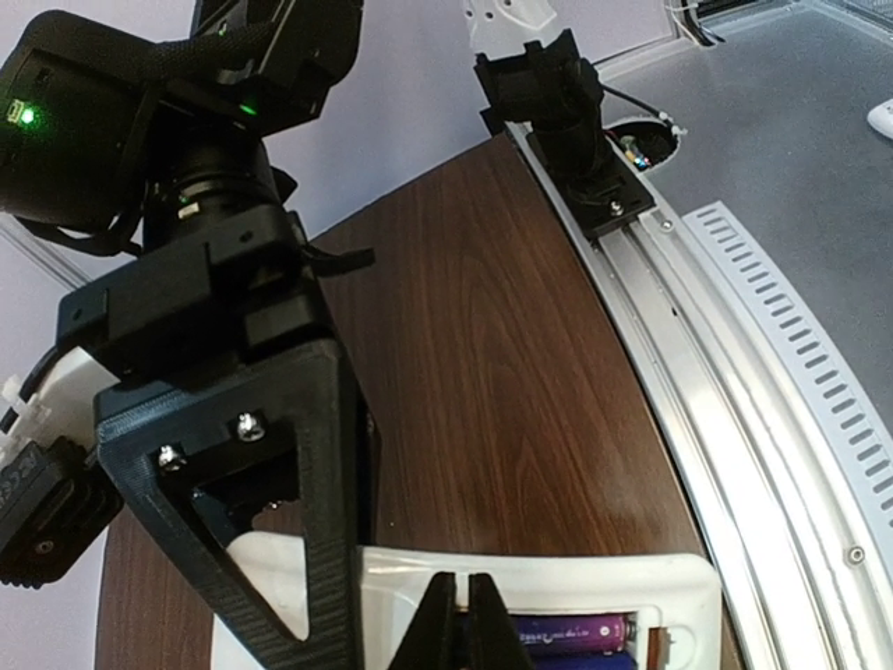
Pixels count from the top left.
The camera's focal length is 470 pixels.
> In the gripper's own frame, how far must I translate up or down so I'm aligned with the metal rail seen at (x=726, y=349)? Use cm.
2.7 centimetres down
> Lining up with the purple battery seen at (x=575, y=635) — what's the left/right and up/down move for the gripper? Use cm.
2.6 centimetres to the right, 1.1 centimetres down
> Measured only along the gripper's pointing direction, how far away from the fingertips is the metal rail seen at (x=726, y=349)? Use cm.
18.8 centimetres
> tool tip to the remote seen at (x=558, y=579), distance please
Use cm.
2.3 centimetres
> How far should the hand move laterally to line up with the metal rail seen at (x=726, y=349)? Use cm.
17.2 centimetres to the right
